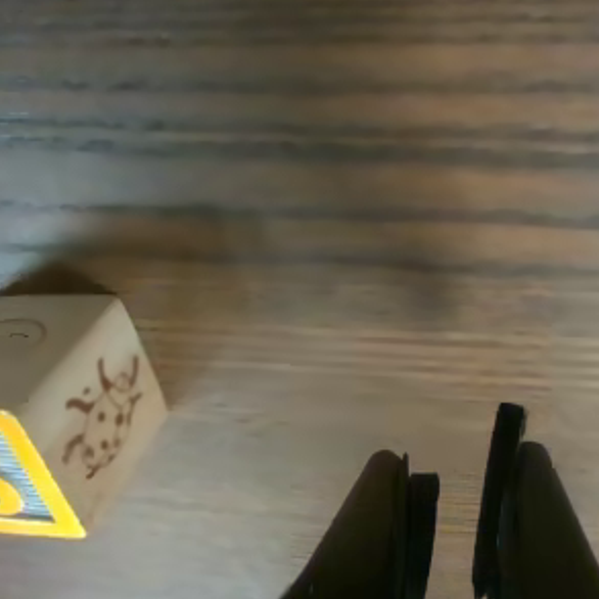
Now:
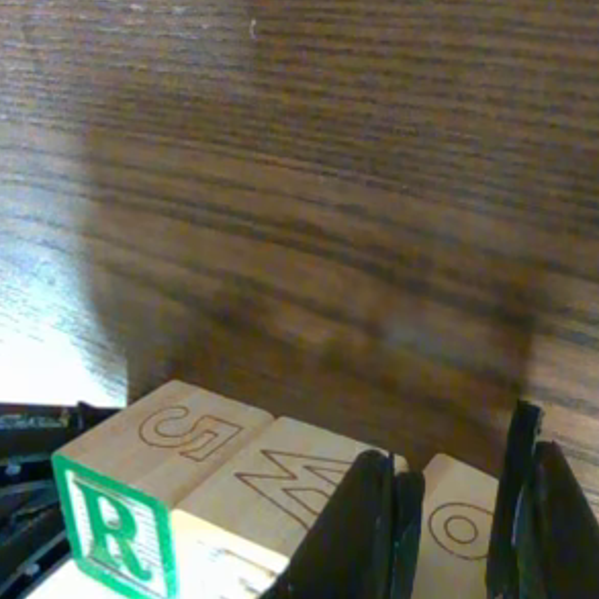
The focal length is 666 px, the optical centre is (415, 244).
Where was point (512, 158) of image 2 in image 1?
out of view
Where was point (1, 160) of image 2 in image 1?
out of view
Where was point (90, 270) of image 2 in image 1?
out of view
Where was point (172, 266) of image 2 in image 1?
out of view
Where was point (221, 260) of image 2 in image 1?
out of view
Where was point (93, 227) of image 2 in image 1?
out of view
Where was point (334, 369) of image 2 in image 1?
out of view
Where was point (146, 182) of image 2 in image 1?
out of view
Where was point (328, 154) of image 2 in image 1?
out of view
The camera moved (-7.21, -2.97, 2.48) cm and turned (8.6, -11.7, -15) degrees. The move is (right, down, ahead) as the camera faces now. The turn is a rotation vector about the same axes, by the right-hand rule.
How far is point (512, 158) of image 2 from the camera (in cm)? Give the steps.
Same point in image 1: out of view, so can't triangulate
Depth ~ 9.9 cm
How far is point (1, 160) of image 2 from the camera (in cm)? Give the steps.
Same point in image 1: out of view, so can't triangulate
Depth ~ 15.6 cm
